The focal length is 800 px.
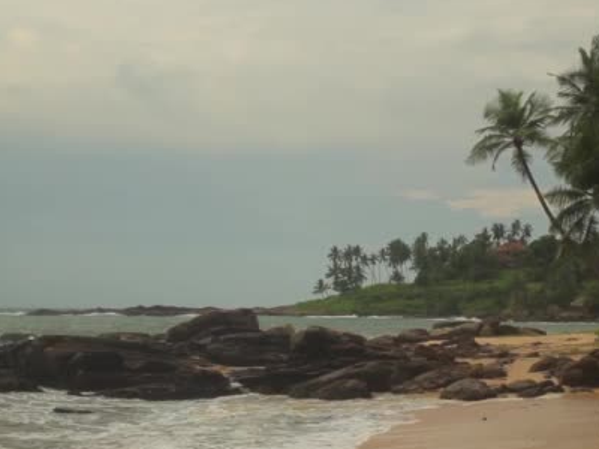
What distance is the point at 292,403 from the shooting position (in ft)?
74.2

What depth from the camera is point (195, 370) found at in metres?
26.8

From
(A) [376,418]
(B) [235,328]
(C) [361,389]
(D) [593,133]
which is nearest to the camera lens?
(A) [376,418]

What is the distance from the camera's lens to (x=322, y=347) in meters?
28.7

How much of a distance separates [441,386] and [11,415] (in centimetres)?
1205

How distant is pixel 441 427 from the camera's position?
636 inches

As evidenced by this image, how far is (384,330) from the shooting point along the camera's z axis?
77865 mm

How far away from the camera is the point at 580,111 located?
111 feet

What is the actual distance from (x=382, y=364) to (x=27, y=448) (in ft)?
41.4

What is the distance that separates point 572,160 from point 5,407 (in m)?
23.0

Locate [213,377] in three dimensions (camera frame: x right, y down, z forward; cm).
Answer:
(-278, 498, 2626)

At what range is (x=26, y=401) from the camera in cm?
2361

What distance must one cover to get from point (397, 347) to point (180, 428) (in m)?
20.8

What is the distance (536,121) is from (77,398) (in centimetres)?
2273

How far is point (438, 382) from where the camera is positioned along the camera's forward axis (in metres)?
24.4

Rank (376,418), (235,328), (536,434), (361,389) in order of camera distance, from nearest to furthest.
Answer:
1. (536,434)
2. (376,418)
3. (361,389)
4. (235,328)

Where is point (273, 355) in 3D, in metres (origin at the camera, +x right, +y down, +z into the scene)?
(-1.11, 5.61, 34.50)

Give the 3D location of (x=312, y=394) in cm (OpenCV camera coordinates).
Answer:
(38, 504, 2381)

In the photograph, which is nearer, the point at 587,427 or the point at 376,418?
the point at 587,427

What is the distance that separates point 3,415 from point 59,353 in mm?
7128

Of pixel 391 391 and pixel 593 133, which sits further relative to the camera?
pixel 593 133

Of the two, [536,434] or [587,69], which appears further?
[587,69]

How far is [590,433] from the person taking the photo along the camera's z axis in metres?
13.8
